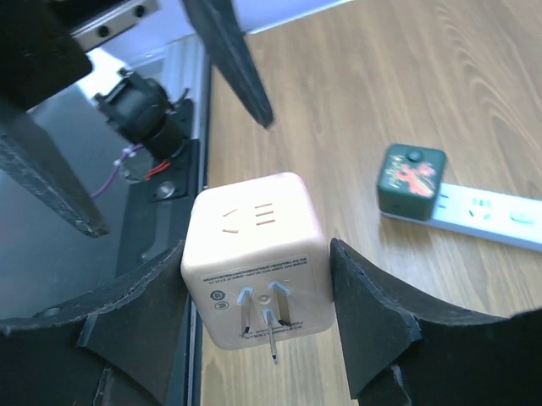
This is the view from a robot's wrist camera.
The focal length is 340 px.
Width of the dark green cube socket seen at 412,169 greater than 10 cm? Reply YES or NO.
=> NO
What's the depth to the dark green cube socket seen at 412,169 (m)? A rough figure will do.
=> The camera is 0.32 m from the dark green cube socket seen at 412,169.
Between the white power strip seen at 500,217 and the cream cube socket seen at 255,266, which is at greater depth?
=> I think the white power strip.
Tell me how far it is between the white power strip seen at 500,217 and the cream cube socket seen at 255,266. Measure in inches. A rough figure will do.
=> Best guess: 12 in.
